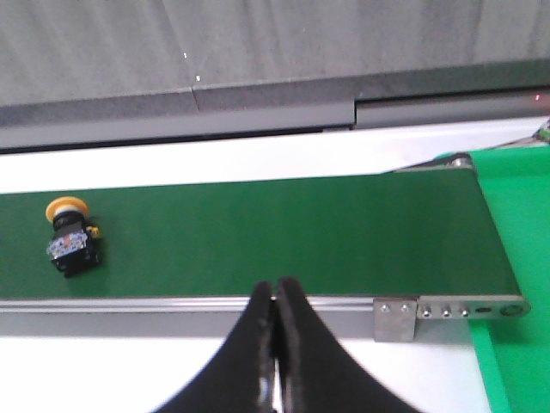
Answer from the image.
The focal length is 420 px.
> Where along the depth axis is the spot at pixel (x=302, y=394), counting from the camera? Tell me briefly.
6.6 cm or so.
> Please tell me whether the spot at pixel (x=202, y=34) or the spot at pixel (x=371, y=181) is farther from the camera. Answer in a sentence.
It would be the spot at pixel (x=202, y=34).
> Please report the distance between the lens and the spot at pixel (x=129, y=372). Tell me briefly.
About 37.4 cm from the camera.
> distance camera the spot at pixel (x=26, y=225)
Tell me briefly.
43.4 cm.
